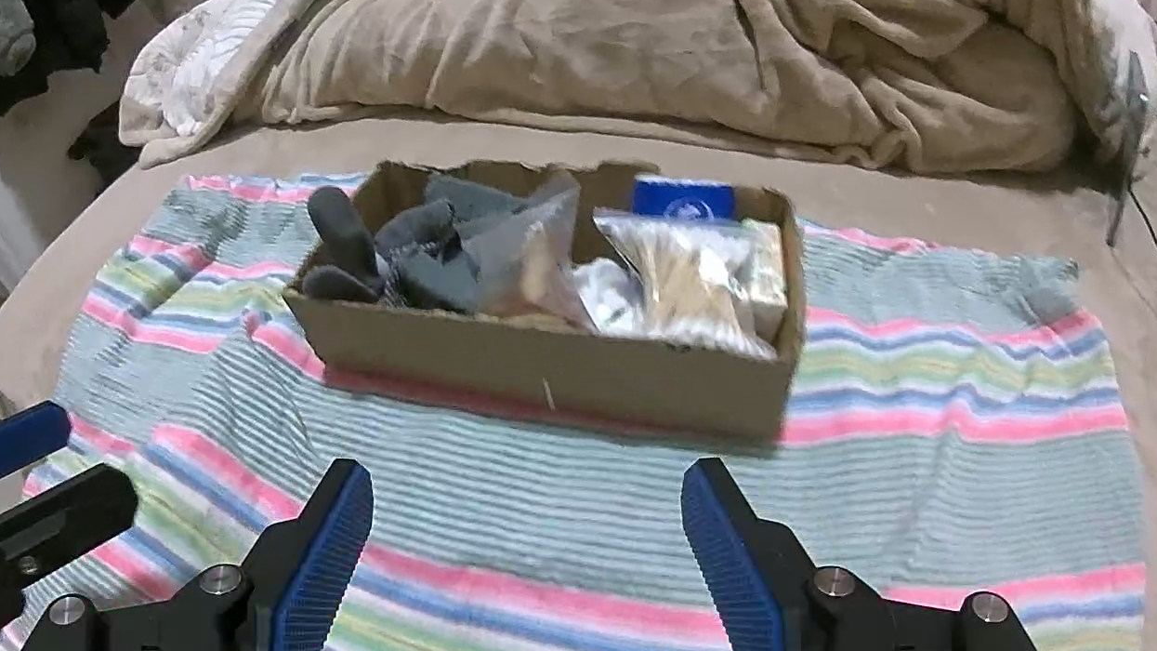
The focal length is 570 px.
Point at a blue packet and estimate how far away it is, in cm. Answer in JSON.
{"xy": [682, 202], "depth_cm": 29.3}
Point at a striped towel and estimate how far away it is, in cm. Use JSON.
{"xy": [536, 525], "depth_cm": 25.3}
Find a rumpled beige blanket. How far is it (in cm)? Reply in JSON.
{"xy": [722, 5], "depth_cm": 44.2}
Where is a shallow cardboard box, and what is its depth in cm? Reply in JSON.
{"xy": [564, 372], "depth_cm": 25.7}
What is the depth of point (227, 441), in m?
0.28
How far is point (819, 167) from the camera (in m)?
0.46
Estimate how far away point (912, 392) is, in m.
0.25
